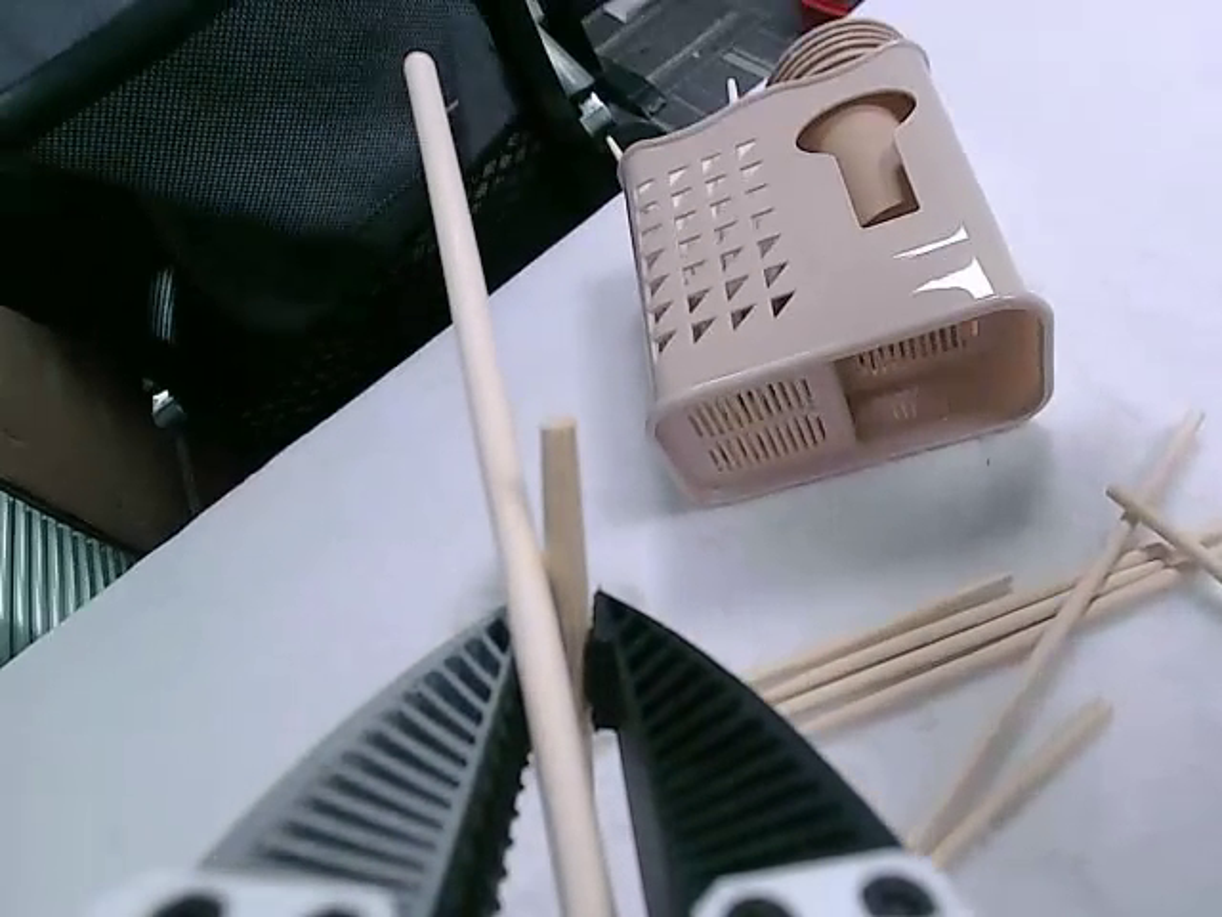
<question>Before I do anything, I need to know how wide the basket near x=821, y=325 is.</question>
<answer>12 centimetres</answer>
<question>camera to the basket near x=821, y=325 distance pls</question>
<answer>29 centimetres</answer>
